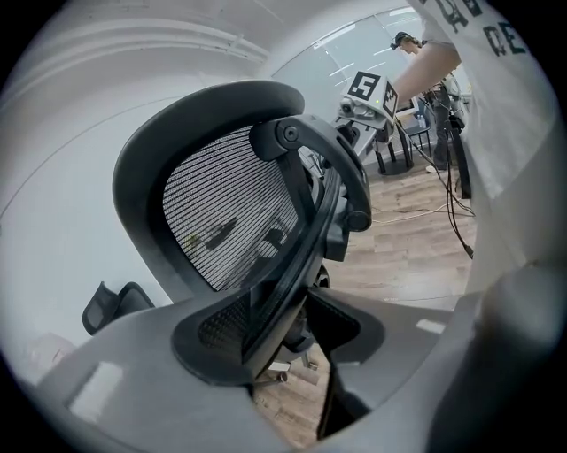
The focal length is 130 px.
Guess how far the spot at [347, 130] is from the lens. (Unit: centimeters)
21.5cm.
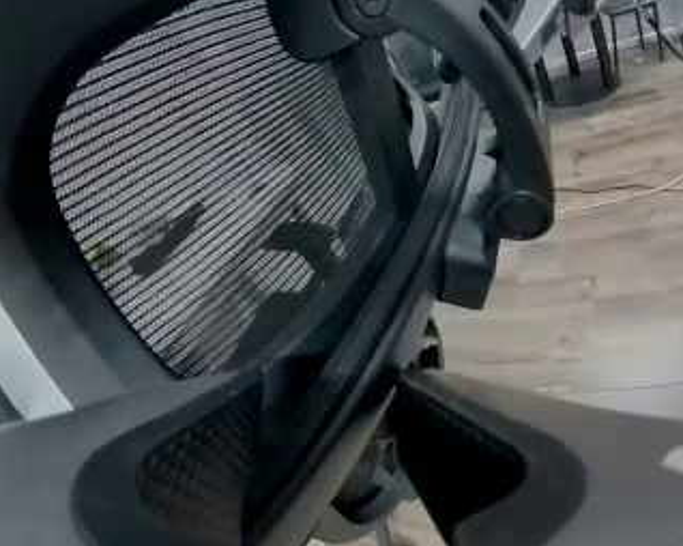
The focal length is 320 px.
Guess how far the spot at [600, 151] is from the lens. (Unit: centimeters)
122.9cm.
